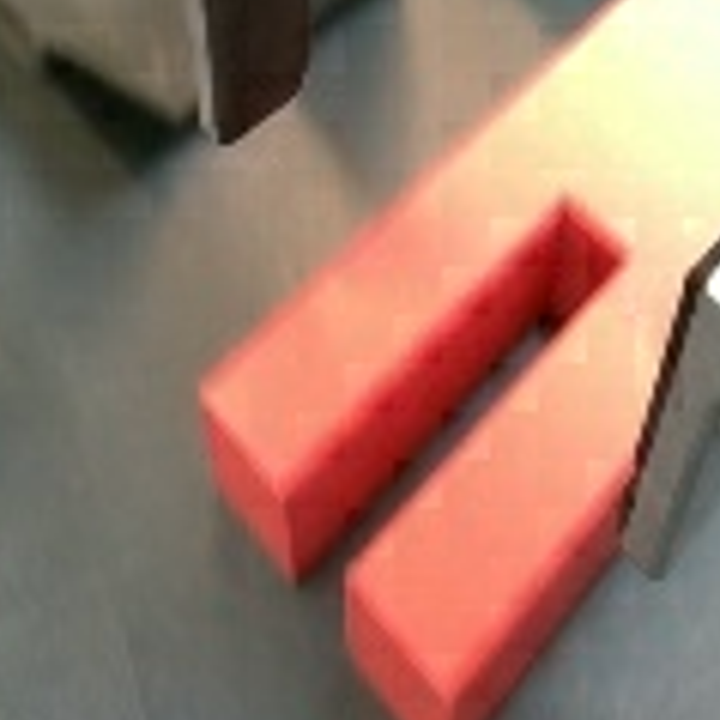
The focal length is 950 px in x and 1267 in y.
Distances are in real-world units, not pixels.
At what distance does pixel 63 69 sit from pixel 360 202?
85 mm

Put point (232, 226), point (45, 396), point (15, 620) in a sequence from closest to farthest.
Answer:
1. point (15, 620)
2. point (45, 396)
3. point (232, 226)

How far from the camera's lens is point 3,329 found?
0.687ft

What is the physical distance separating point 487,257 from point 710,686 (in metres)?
0.072

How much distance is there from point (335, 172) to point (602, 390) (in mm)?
88

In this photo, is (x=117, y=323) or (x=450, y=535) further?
(x=117, y=323)

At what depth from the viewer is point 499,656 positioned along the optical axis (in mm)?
149

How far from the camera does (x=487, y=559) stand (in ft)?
0.500

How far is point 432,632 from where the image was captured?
5.76 inches

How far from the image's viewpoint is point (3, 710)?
167mm

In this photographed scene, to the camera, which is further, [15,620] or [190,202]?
[190,202]

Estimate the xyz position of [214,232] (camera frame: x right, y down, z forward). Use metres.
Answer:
(-0.033, -0.022, 0.222)

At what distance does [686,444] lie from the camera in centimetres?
11.6

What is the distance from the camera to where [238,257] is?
0.716 ft

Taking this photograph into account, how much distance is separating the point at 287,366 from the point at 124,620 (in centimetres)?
4.7

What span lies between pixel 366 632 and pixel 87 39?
0.131m

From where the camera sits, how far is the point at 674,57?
0.692ft

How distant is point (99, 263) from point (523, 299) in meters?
0.096

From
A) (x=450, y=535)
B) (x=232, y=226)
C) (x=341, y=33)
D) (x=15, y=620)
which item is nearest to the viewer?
(x=450, y=535)

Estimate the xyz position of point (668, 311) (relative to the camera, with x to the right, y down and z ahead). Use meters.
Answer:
(0.057, -0.007, 0.176)

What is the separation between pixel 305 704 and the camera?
16.7 cm

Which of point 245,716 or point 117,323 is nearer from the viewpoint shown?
point 245,716

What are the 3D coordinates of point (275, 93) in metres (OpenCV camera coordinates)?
(-0.015, -0.035, 0.171)
